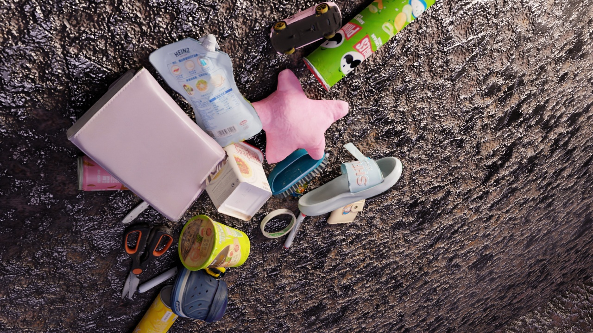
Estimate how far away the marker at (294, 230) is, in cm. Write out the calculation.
Edges: (303, 213), (285, 248)
Physical span parallel to the image plane ≈ 9.6 cm
Span in the image = √((303 − 285)² + (248 − 213)²) = 39 px
Focal length ≈ 430 px
Depth = focal length × physical span / span in the image = 430 × 9.6 / 39 = 105.8 cm
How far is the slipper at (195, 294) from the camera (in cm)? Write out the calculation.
Edges: (170, 294), (227, 294)
Physical span parallel to the image plane ≈ 12.8 cm
Span in the image = 227 − 170 = 57 px
Depth = focal length × physical span / span in the image = 430 × 12.8 / 57 = 96.6 cm
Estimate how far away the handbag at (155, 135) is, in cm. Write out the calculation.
Edges: (100, 98), (199, 196)
Physical span parallel to the image plane ≈ 21.3 cm
Span in the image = √((199 − 100)² + (196 − 98)²) = 139 px
Depth = focal length × physical span / span in the image = 430 × 21.3 / 139 = 65.9 cm
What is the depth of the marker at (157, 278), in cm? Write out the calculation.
Edges: (137, 291), (178, 269)
Physical span parallel to the image plane ≈ 10.3 cm
Span in the image = √((178 − 137)² + (291 − 269)²) = 47 px
Depth = focal length × physical span / span in the image = 430 × 10.3 / 47 = 94.2 cm
